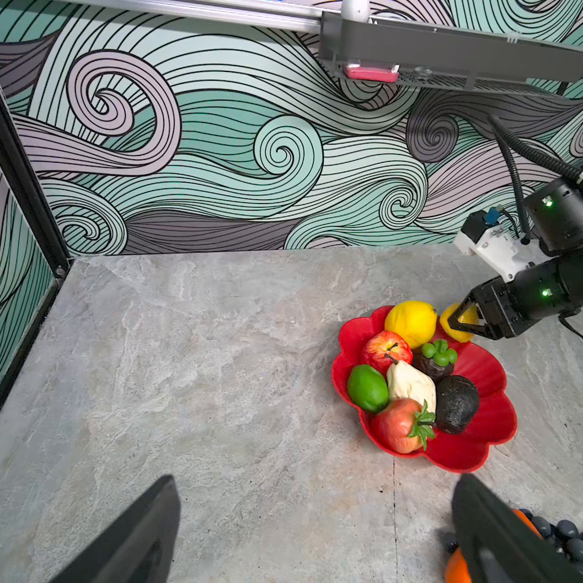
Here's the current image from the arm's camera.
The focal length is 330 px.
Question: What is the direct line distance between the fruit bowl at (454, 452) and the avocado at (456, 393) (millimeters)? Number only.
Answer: 69

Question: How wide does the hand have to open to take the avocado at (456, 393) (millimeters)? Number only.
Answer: 55

